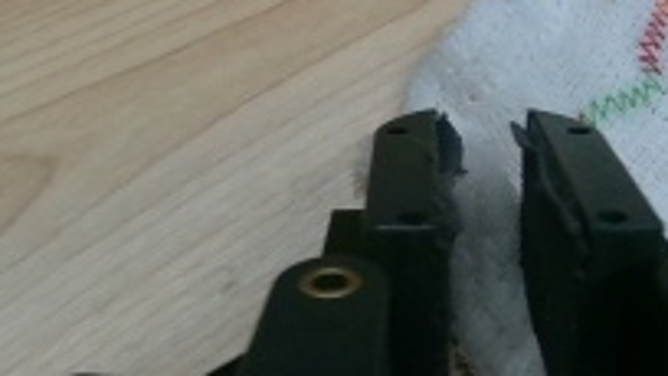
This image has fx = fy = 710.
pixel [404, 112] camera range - 112 mm
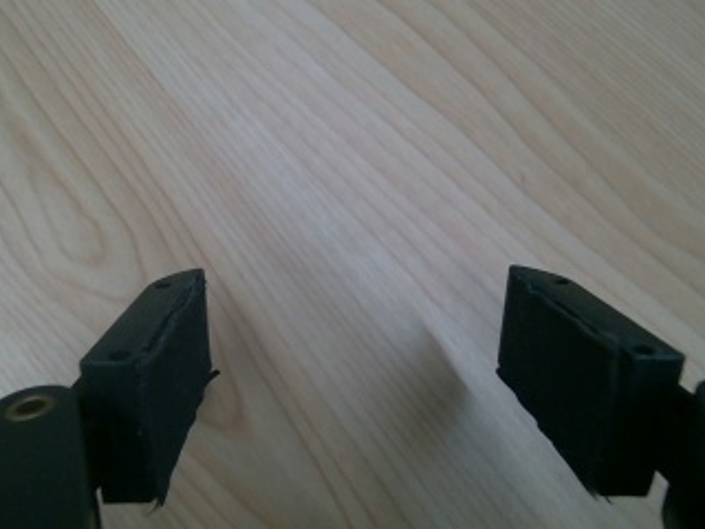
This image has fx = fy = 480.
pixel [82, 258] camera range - 110 mm
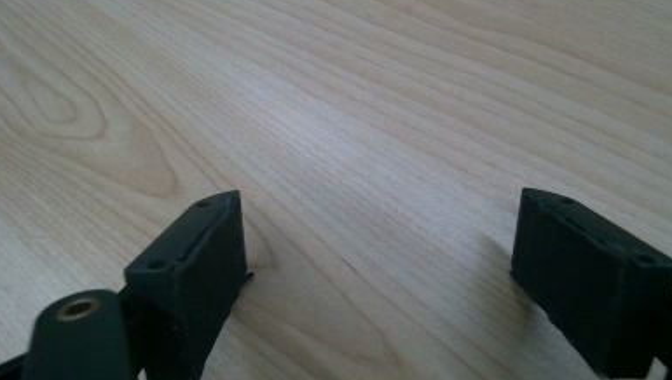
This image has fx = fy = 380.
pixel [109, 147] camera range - 128 mm
